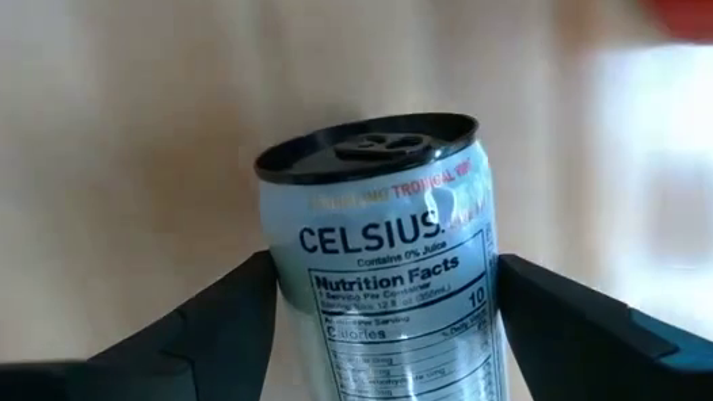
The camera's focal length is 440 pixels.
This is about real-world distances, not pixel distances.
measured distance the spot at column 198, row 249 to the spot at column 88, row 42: 6.1 cm
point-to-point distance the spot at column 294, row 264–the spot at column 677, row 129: 15.1 cm
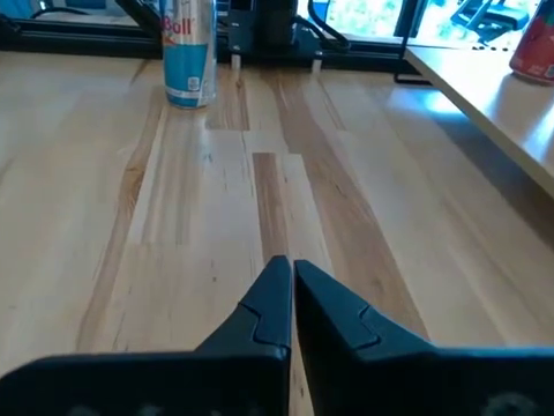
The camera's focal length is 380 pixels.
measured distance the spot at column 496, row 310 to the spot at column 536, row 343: 2.5 cm
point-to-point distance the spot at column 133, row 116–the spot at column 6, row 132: 10.9 cm
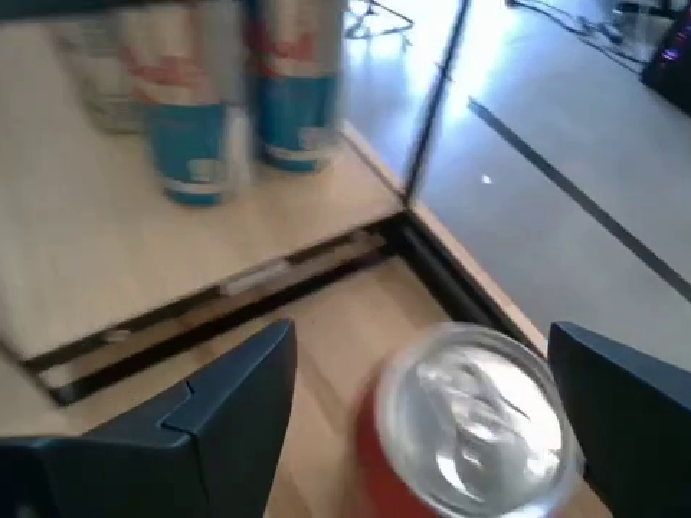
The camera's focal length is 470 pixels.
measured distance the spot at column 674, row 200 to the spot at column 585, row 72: 95.8 cm
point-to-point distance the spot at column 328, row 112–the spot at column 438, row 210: 139.8 cm
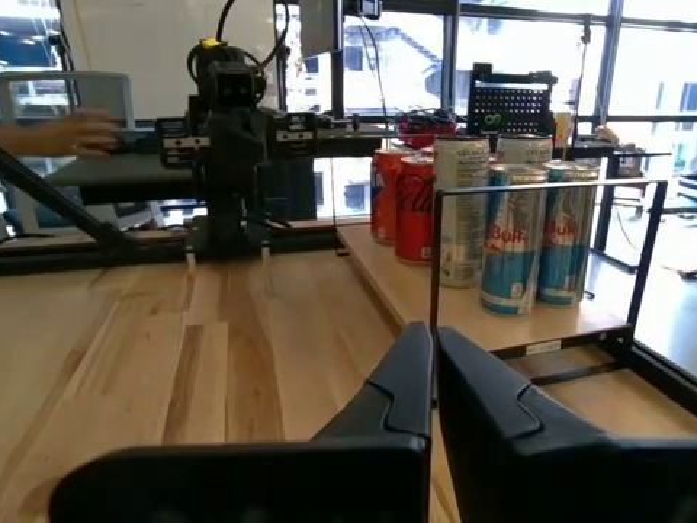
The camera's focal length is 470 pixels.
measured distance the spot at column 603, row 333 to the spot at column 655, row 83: 429.4 cm
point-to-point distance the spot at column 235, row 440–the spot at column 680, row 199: 478.4 cm
